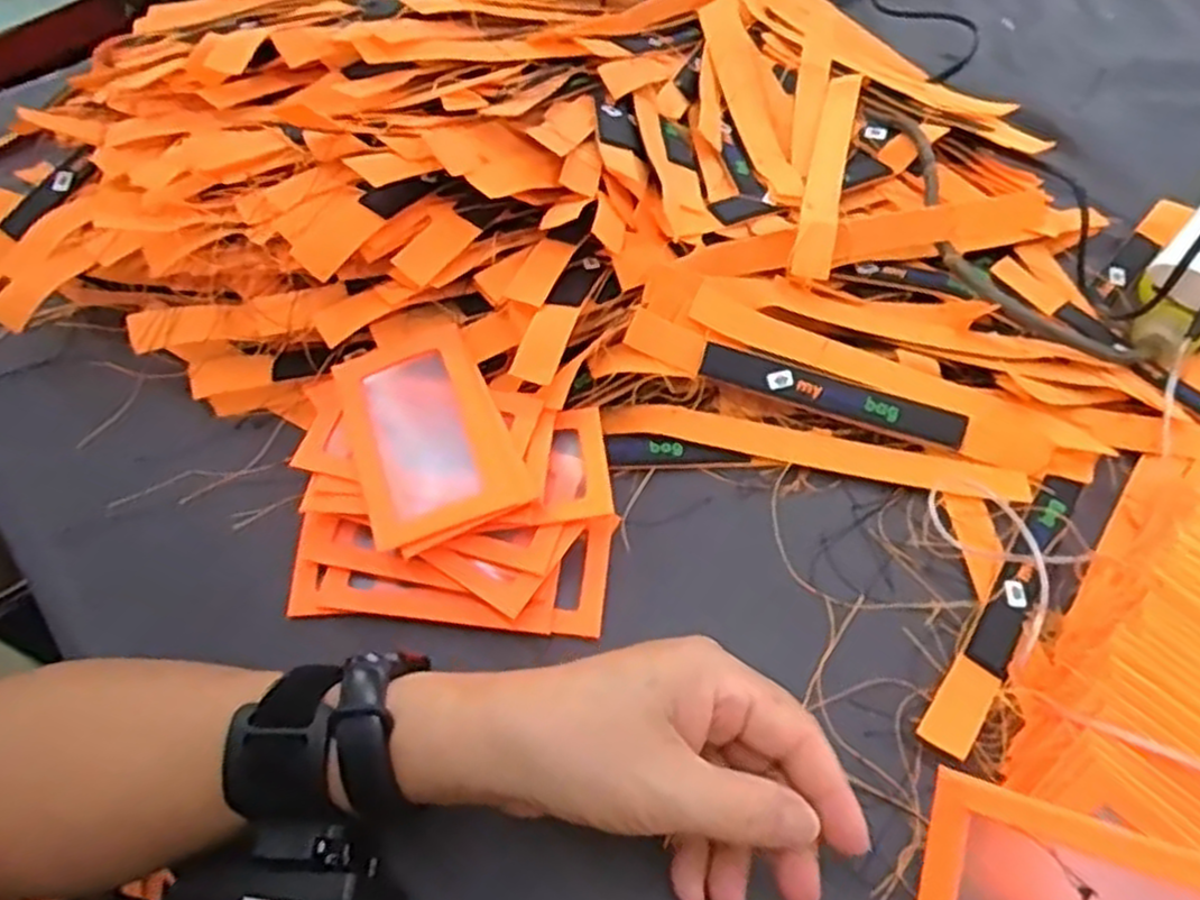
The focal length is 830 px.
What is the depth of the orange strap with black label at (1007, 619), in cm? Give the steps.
Opposite edges: (1074, 481), (937, 750)
True size ≈ 13.8 cm
Size in the image = √((1074 − 937)² + (750 − 481)²) = 302 px
Depth = focal length × true size / size in the image = 830 × 13.8 / 302 = 37.9 cm
